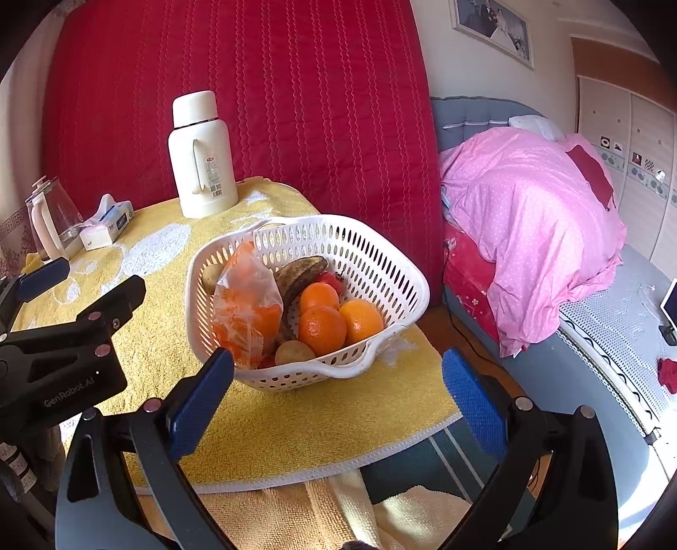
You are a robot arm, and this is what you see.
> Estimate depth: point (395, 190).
That's 0.975 m.
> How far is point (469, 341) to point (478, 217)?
That's roughly 0.545 m.
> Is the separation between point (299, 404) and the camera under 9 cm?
no
